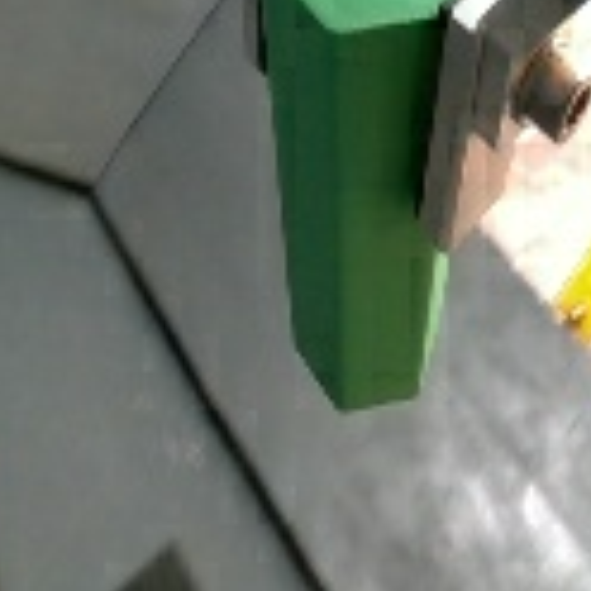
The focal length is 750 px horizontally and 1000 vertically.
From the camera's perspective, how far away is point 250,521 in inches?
15.37

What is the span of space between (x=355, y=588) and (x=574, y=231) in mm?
286

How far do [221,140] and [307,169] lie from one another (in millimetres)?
396

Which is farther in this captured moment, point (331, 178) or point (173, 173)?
point (173, 173)

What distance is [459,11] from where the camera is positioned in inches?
4.12

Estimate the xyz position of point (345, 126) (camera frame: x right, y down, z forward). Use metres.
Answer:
(0.008, -0.021, 0.121)

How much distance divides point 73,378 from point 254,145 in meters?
0.206

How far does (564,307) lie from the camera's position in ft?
1.693

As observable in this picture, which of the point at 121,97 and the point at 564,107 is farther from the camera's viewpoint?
the point at 121,97

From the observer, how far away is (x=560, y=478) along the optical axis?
0.407 meters

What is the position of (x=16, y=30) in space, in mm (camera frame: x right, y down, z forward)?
(-169, -121, 453)

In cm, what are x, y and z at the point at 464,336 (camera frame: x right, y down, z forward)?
(10.3, 1.8, 45.0)

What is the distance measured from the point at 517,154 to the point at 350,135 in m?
0.470

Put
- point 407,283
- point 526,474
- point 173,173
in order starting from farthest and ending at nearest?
point 173,173
point 526,474
point 407,283

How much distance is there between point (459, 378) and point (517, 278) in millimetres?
74

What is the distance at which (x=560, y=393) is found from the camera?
17.05 inches

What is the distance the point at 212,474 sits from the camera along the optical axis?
15.58 inches

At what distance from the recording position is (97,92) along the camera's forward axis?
50.6cm

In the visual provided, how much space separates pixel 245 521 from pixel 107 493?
3.30 inches

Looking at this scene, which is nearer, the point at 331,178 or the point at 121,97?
the point at 331,178

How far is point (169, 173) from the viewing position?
0.510 m

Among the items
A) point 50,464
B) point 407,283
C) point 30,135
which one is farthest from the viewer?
point 30,135

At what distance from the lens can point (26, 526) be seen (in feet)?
0.941
